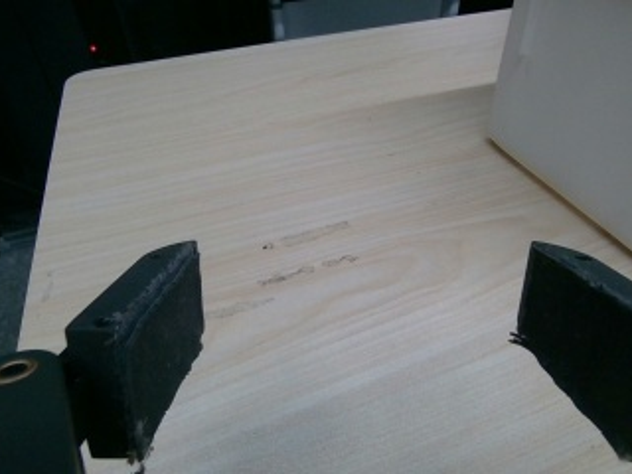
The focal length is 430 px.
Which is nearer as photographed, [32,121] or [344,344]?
[344,344]

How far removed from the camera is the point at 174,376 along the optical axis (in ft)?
0.278

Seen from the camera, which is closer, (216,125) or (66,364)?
(66,364)

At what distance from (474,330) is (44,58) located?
4.017ft

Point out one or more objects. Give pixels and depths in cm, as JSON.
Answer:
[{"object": "tabletop", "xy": [301, 178], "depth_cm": 27.9}]

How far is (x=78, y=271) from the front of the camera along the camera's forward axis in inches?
8.88

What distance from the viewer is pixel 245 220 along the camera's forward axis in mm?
251

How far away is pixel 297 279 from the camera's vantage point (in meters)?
0.217

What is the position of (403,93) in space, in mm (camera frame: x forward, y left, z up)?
(362, -75, 122)

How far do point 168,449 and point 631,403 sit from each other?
14.8cm

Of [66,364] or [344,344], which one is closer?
[66,364]

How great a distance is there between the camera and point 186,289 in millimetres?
89

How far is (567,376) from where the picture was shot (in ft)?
0.277

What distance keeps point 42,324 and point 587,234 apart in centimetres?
28.3

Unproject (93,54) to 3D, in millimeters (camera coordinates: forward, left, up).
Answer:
(1113, 579, 477)

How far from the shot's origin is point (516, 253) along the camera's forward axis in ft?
0.734

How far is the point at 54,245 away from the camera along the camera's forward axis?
240 millimetres

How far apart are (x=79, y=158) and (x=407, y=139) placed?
0.235 metres
